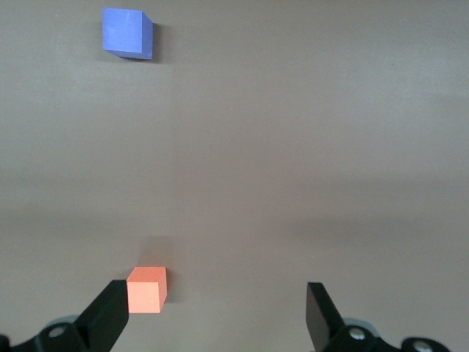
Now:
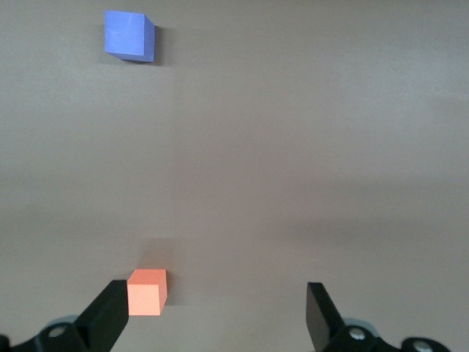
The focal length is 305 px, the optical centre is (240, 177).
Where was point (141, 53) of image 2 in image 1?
[139, 51]
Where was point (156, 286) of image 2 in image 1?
[156, 284]
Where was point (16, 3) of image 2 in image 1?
[13, 1]
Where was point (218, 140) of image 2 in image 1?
[217, 137]
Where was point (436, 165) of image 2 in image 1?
[436, 161]
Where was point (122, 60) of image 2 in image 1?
[121, 57]
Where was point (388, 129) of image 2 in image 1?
[387, 125]
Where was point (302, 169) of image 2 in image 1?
[302, 166]
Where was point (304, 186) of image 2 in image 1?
[303, 183]
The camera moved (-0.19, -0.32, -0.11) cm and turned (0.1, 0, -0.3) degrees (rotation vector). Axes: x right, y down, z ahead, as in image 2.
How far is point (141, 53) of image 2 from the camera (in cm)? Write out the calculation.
Same point in image 1: (139, 51)
Lens distortion: small
With the camera's turn undone = (139, 51) rotated by (-0.1, 0, 0.3) degrees = (140, 51)
Disparity in y = 51 - 53 = -2 px, too small to triangulate
Estimated depth ~ 46.4 cm
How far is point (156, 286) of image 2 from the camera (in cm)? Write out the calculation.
Same point in image 1: (156, 284)
Lens distortion: small
With the camera's turn undone = (156, 284) rotated by (-0.1, 0, 0.3) degrees = (155, 284)
Disparity in y = 284 - 286 = -2 px, too small to triangulate
Estimated depth ~ 54.6 cm
